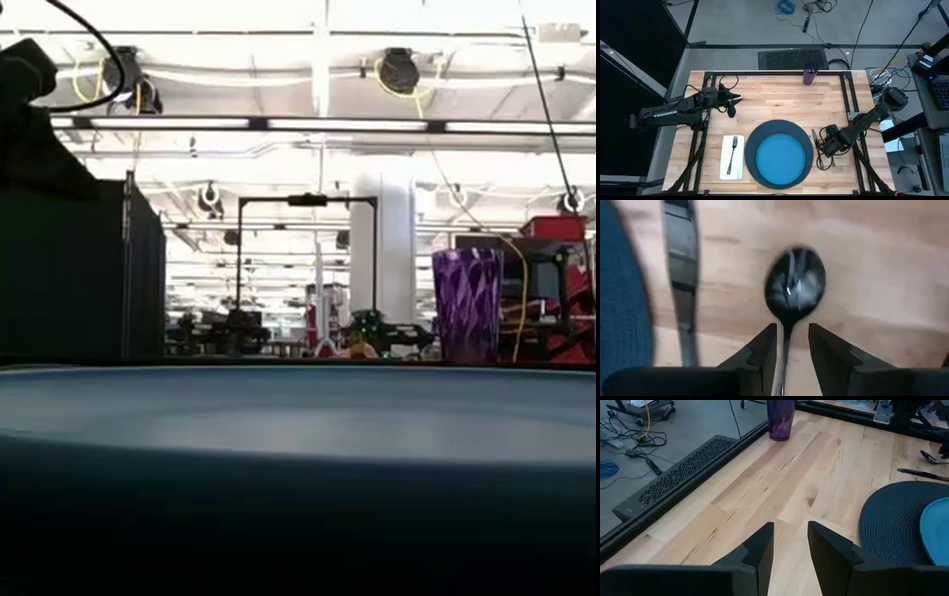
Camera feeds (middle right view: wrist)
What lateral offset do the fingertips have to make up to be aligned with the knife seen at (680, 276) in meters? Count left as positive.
0.075
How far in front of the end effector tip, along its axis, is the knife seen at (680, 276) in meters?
0.023
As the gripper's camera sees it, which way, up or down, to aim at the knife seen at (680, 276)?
up
